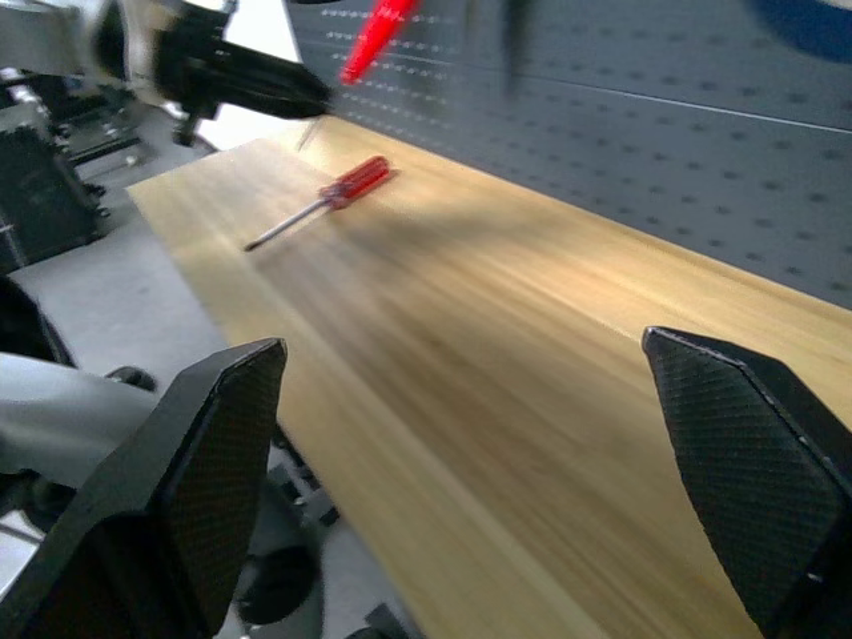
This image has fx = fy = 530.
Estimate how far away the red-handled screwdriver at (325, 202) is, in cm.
54.0
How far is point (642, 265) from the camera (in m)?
0.359
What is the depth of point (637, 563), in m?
0.214
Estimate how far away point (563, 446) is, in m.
0.264
